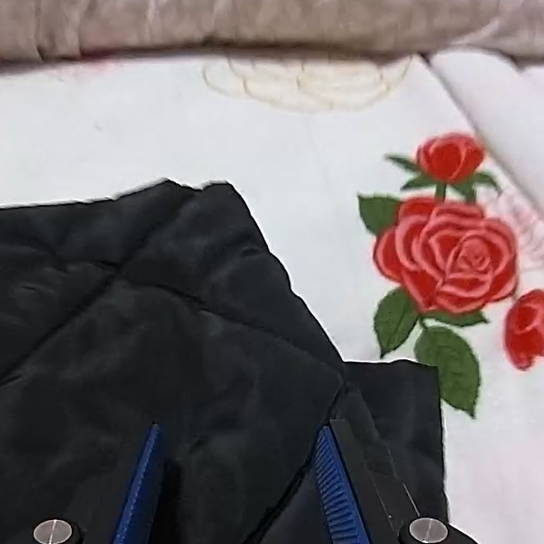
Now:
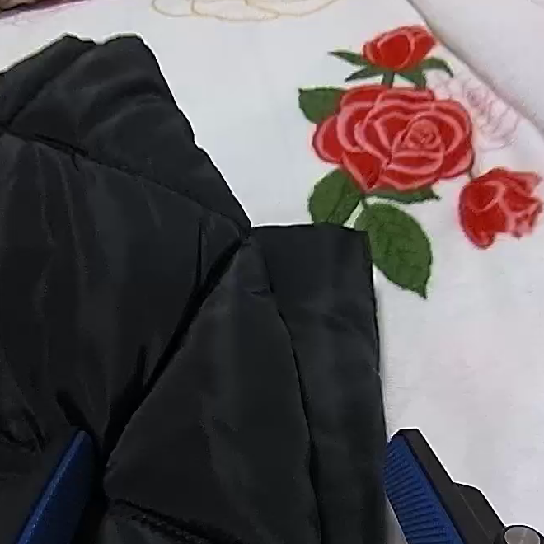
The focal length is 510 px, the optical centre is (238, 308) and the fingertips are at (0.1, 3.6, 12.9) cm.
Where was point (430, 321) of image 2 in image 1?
[477, 438]
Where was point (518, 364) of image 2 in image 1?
out of view
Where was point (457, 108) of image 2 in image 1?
[504, 228]
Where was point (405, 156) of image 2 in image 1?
[458, 277]
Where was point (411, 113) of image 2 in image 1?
[463, 230]
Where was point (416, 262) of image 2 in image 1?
[467, 384]
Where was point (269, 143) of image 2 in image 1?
[335, 257]
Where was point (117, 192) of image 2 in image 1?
[235, 341]
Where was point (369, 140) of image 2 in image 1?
[426, 258]
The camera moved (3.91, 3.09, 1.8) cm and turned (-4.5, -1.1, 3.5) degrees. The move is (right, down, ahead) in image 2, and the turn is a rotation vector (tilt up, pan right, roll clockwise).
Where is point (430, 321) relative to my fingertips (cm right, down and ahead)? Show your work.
In image 1: (477, 438)
Lens distortion: too large to triangulate
Depth ≈ 18.7 cm
Right of the camera ≈ 7.4 cm
Down from the camera ≈ 0.5 cm
Offset = (right, down, depth) - fingertips = (7.4, 0.5, 18.7) - (0.1, 3.6, 12.9) = (7.3, -3.1, 5.8) cm
Between the fingers? no
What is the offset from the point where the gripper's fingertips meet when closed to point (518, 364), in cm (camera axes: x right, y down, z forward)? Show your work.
In image 1: out of view, so can't triangulate
Depth ≈ 17.0 cm
Right of the camera ≈ 10.6 cm
Down from the camera ≈ 2.1 cm
Offset = (right, down, depth) - fingertips = (10.6, 2.1, 17.0) - (0.1, 3.6, 12.9) = (10.5, -1.5, 4.1) cm
Between the fingers? no
